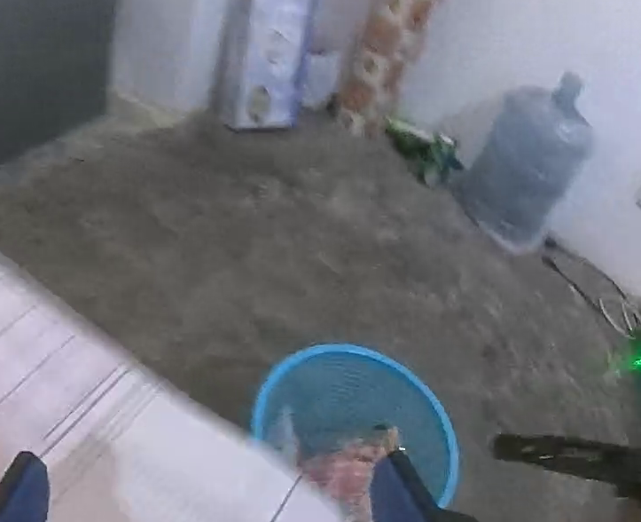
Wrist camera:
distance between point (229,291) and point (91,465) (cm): 73.7
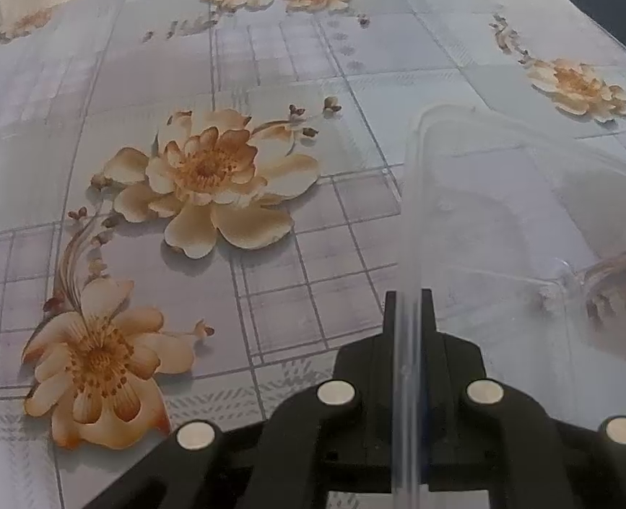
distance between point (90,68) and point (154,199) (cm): 18.3
